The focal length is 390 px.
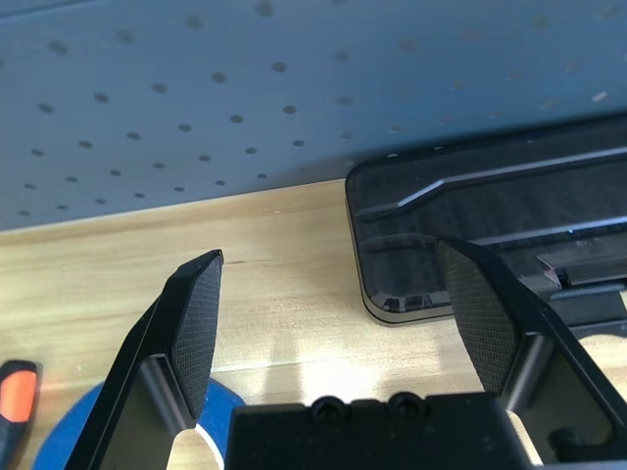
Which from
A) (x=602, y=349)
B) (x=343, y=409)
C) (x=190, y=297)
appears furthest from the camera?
(x=602, y=349)

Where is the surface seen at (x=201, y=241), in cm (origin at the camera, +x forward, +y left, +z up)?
(23.1, 6.4, -0.4)

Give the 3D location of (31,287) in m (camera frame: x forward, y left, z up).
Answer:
(0.233, 0.169, -0.032)

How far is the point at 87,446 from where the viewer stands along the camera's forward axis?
0.204 ft

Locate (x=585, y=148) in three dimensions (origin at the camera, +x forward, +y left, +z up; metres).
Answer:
(0.185, -0.135, 0.042)

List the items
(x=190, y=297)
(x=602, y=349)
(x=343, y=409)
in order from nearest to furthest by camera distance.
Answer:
(x=343, y=409) < (x=190, y=297) < (x=602, y=349)

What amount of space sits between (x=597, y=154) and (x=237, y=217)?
0.627 feet

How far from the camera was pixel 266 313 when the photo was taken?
0.696 feet

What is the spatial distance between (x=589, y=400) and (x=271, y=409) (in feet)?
0.186

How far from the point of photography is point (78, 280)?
0.758 feet

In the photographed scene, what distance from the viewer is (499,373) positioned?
0.090m

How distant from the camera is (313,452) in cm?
6.0

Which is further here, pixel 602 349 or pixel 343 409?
pixel 602 349

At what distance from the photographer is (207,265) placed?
0.111 meters

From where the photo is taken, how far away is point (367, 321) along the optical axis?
0.205 metres

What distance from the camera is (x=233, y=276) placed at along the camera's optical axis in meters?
0.221

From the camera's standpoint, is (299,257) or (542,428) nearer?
(542,428)

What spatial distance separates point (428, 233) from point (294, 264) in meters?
0.076

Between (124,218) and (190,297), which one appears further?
(124,218)

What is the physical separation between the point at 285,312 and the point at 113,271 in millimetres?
108

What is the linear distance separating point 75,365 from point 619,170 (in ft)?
0.974

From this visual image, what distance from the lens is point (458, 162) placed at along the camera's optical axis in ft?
0.631

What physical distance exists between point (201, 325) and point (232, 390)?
0.381 ft
